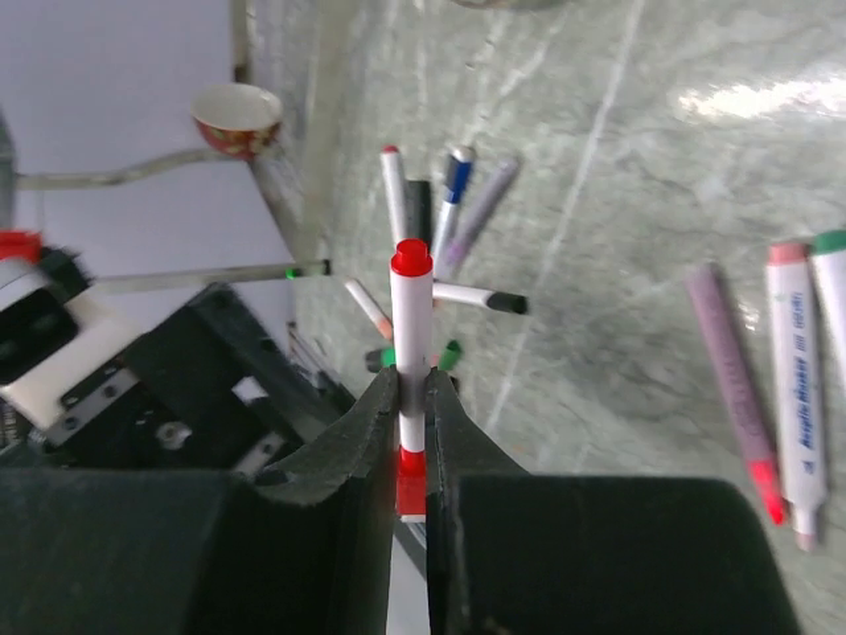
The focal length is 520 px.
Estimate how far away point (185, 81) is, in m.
0.737
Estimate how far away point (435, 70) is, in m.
0.379
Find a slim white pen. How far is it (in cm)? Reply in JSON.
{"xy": [791, 316], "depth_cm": 17.8}
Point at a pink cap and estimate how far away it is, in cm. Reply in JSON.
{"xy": [785, 252], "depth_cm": 17.9}
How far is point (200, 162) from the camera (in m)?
0.803
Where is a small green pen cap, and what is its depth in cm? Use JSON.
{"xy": [451, 356], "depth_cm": 41.0}
